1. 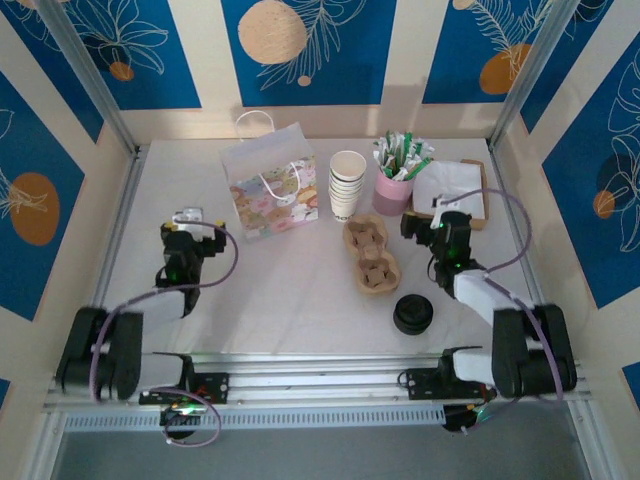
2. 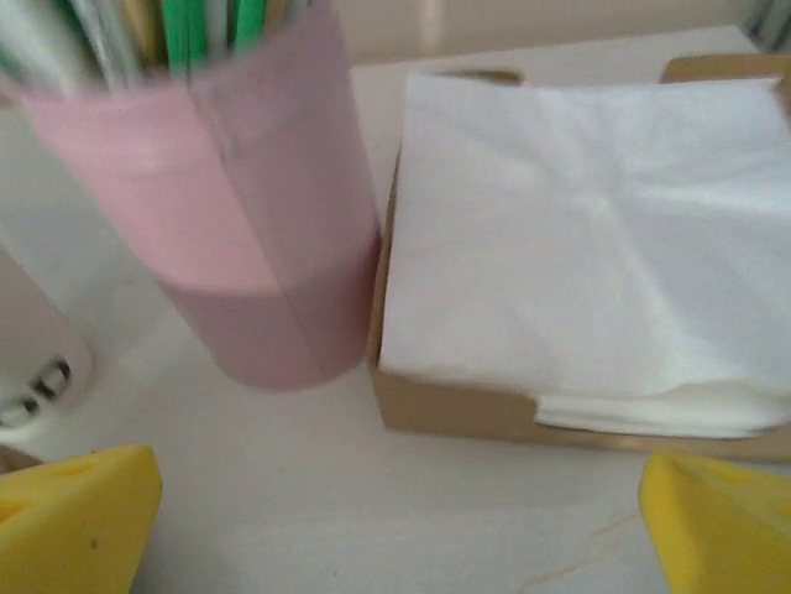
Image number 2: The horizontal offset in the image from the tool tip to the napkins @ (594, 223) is 9 centimeters right.
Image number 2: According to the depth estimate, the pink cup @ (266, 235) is 16 centimeters from the camera.
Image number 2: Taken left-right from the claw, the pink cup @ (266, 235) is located 4 centimeters left.
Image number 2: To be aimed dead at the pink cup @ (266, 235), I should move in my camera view up.
